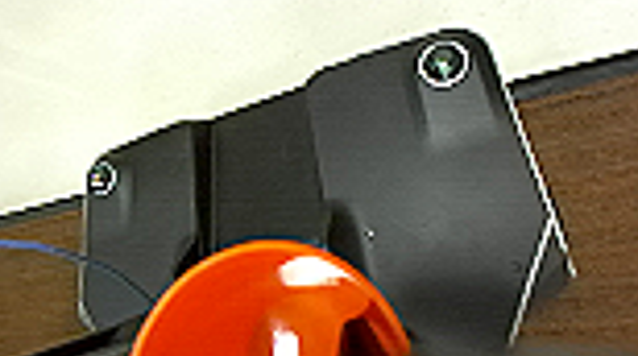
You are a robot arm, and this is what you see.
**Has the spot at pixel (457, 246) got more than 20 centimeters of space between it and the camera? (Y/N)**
Y.

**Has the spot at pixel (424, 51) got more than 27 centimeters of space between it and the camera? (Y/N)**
Y.

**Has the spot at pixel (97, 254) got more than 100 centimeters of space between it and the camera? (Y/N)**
N.

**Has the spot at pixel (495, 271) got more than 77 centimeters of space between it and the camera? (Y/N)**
N.

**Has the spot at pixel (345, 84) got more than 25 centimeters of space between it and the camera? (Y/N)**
Y.

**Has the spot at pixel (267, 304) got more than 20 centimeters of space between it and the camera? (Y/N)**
N.

